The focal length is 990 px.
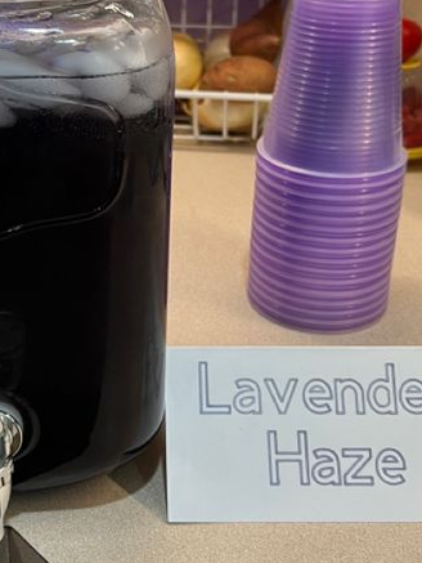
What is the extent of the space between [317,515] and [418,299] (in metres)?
0.26

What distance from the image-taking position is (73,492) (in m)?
0.55

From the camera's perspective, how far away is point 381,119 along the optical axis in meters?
0.65

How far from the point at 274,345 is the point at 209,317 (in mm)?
81

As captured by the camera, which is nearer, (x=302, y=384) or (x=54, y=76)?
(x=54, y=76)

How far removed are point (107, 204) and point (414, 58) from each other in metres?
0.61

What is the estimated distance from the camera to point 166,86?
19.0 inches

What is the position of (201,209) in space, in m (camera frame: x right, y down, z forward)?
(-0.01, -0.07, 0.89)

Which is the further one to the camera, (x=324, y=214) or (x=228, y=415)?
(x=324, y=214)

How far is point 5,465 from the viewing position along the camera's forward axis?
0.46m

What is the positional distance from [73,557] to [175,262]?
13.0 inches

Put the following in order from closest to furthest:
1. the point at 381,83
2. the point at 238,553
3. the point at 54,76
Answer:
the point at 54,76 < the point at 238,553 < the point at 381,83

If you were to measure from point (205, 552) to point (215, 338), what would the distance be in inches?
7.9

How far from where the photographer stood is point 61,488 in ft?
1.82

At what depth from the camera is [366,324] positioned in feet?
2.35

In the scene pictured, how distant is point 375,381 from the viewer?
1.85 ft

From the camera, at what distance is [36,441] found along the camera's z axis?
1.65ft

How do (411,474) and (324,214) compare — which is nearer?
(411,474)

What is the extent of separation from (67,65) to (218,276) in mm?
363

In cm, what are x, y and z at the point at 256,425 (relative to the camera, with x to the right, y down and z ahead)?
(2, 8, 55)

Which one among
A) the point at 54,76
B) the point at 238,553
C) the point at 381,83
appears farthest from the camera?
the point at 381,83

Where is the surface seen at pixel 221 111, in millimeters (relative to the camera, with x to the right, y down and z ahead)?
(11, -173, 998)

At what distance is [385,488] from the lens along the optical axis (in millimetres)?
551
